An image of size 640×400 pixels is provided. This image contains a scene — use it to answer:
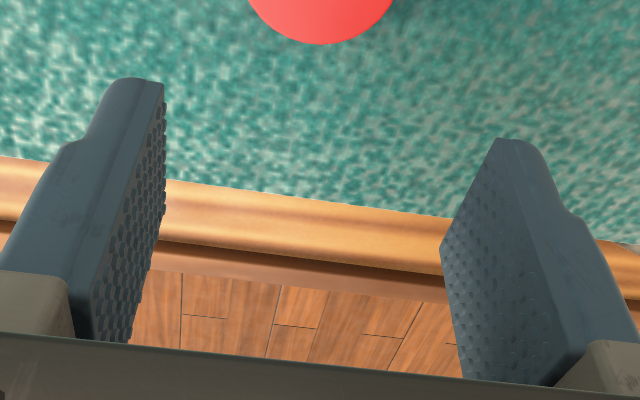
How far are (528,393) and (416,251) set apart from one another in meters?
0.321

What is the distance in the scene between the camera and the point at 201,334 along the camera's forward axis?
71.38 inches

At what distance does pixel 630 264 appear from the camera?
397 millimetres

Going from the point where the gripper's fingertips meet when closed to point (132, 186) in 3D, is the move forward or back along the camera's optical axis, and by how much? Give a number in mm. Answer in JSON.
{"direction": "back", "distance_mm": 35}

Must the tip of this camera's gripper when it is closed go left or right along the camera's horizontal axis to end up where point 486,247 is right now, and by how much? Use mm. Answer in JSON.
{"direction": "right", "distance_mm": 35}

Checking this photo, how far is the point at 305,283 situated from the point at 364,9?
0.720 feet

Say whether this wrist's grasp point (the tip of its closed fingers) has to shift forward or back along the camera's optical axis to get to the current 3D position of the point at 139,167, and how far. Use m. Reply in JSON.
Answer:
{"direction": "back", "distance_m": 0.034}

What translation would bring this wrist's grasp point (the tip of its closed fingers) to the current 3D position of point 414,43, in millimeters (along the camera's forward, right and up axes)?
(136, 44, 68)

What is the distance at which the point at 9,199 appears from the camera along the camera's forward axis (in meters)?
0.356

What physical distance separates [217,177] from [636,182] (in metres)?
0.240

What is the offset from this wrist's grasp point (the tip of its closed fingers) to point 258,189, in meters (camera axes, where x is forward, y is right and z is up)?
(0.203, -0.036, 0.001)

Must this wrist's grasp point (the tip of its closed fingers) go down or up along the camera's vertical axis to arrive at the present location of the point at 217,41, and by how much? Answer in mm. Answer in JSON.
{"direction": "up", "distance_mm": 69}

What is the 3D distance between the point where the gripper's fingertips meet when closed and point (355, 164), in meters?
0.190

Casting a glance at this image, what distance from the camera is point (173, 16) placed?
25.9 cm

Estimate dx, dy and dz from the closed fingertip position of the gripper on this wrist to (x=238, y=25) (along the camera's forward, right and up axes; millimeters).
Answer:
(130, -37, 74)

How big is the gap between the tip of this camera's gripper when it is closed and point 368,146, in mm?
183

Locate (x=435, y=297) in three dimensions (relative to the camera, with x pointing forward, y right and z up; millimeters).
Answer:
(405, 82, -69)

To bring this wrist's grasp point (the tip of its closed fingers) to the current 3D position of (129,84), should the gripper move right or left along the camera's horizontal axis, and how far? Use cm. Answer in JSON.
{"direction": "left", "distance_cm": 3.6}

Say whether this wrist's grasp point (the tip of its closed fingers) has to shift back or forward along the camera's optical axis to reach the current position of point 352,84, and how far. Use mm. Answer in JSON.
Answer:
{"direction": "forward", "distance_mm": 152}

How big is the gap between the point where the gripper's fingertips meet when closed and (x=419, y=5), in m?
0.154
